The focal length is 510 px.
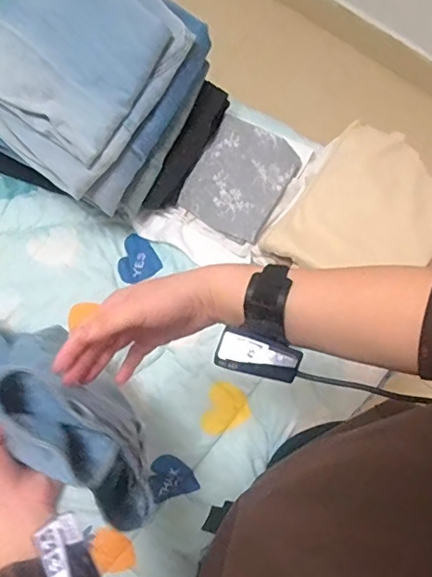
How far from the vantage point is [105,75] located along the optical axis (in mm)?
756

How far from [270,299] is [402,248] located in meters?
0.493

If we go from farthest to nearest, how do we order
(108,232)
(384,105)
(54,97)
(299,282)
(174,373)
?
(384,105) > (108,232) > (174,373) > (54,97) > (299,282)

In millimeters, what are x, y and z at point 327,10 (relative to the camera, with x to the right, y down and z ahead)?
(322, -798, 1627)

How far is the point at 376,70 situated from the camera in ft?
5.523

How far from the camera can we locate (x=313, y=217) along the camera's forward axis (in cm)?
83.9

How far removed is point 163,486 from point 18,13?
708 mm

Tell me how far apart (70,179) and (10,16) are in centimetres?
22.7

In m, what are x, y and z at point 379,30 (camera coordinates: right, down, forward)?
(0.462, -0.723, 1.587)

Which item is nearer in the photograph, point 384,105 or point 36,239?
point 36,239

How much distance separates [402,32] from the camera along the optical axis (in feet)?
5.105

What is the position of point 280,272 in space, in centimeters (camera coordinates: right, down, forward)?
(5.4, -1.2, 44.2)

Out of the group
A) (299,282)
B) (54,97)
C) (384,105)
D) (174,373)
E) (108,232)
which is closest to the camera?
(299,282)

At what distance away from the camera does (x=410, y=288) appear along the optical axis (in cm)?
38.9

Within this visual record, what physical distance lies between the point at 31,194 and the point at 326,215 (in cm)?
52.1

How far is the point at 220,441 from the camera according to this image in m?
0.810

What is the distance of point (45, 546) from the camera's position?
340 mm

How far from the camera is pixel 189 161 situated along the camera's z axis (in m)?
0.900

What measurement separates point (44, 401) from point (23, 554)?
0.116 m

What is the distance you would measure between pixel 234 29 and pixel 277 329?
1649 mm

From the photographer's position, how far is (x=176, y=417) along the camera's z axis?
81.8 centimetres

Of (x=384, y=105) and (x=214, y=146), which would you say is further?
(x=384, y=105)
